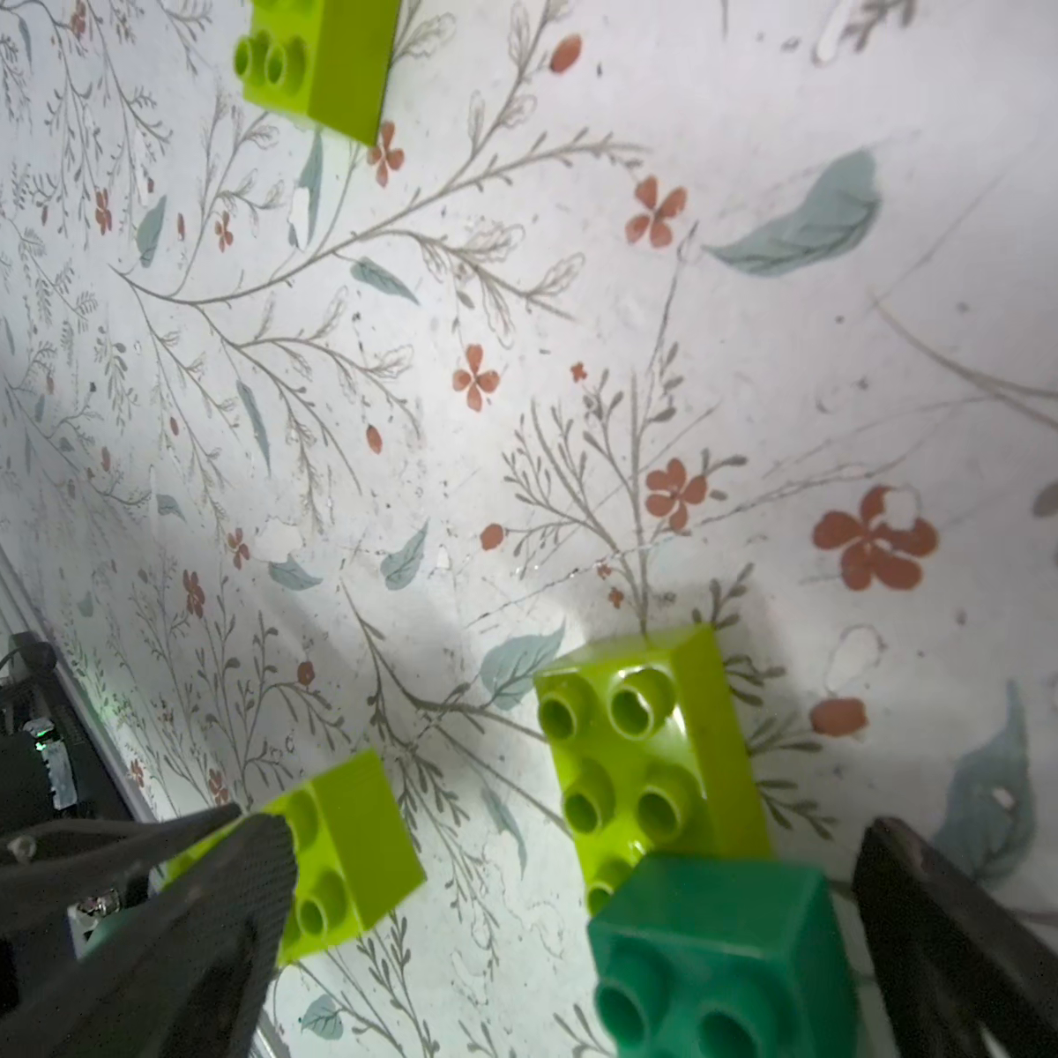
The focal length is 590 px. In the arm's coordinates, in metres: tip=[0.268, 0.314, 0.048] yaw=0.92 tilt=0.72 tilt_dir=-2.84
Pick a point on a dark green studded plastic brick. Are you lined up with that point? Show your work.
Dark green studded plastic brick: at (726, 953)
Spot straight below the gripper: (619, 819)
Gap right in the image: about 0.026 m
Gap up in the image: about 0.000 m
Image right, in the arm's axes = (cos(yaw), sin(yaw)) = (cos(0.92), sin(0.92)) = (0.606, 0.796)
Image up, in the arm's axes = (-sin(yaw), cos(yaw)) = (-0.796, 0.606)
Move = gap right * image right + gap up * image up = 0.026 * (0.606, 0.796) + 0.000 * (-0.796, 0.606) = (0.016, 0.021) m
New position = tip + move = (0.268, 0.314) + (0.016, 0.021) = (0.284, 0.335) m
Length of the move = sqrt(0.016^2 + 0.021^2) = 0.026 m
Lined up (within 0.02 m)? 0.026 >= 0.02, so no
